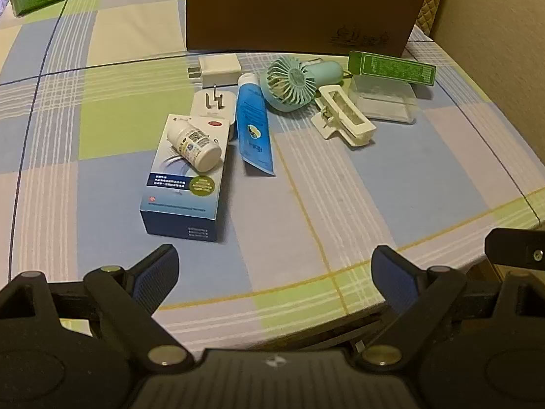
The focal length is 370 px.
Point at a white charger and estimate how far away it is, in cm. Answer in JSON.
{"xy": [218, 66], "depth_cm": 44.6}
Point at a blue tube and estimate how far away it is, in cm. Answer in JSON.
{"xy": [254, 129], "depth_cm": 39.7}
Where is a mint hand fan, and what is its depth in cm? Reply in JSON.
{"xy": [292, 83], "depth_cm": 41.3}
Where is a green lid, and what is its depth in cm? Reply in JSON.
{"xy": [391, 69], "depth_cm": 46.3}
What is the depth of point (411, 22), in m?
0.51
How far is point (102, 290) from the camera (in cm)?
8.2
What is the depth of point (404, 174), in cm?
40.2
